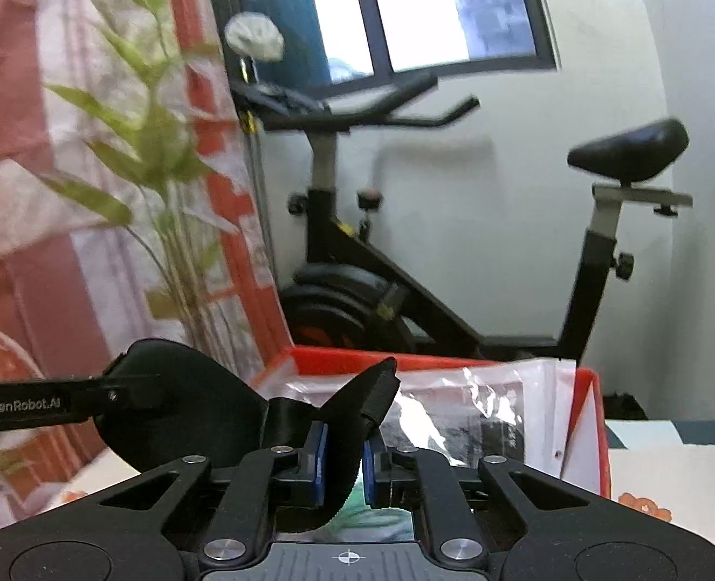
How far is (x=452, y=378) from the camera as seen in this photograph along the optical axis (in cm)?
33.0

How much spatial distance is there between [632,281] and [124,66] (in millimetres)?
1184

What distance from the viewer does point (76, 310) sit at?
449 millimetres

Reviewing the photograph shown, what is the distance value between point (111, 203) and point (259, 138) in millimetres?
771

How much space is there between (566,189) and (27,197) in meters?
1.06

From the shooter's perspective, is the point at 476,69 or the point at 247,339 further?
the point at 476,69

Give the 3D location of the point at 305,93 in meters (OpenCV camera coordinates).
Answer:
(-0.167, -0.662, 1.221)

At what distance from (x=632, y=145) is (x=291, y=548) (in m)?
0.70

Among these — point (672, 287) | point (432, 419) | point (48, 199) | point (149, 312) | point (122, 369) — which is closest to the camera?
point (122, 369)

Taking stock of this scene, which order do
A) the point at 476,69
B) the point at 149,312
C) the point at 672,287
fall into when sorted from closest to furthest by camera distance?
1. the point at 149,312
2. the point at 672,287
3. the point at 476,69

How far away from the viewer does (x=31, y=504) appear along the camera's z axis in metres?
0.34

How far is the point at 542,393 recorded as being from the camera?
0.951 feet

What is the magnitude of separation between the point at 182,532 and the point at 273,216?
121.7cm

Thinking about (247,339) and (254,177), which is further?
(254,177)

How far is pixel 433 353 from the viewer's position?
34.45 inches

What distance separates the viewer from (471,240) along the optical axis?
103.0cm

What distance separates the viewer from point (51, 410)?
11.6 centimetres

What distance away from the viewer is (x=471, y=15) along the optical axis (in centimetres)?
93.1

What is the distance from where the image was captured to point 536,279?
3.223 ft

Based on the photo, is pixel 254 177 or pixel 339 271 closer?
pixel 339 271

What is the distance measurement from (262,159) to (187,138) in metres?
0.60

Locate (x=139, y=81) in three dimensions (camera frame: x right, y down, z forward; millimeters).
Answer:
(-344, -349, 517)

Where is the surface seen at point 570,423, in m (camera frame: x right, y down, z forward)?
(0.184, 0.109, 0.297)
